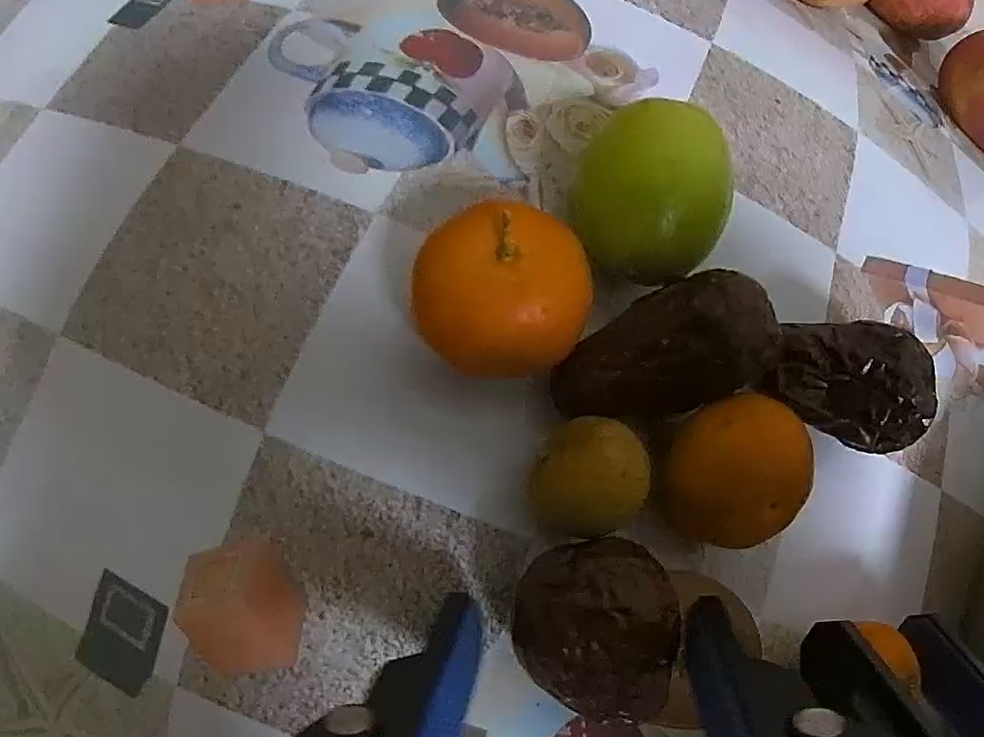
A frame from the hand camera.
[request] After the wrist spins the camera 360 degrees about its viewing axis, where does the green fruit at (655, 180) appear, left or right?
[A] right
[B] left
[reply] [A]
[request] In a NumPy image array indexed as img[row, col] with row 0 at the top, is the row index of the wrinkled dark fruit at (596, 610) smaller than that of the green fruit at (655, 180)?
[A] no
[B] yes
[reply] [A]
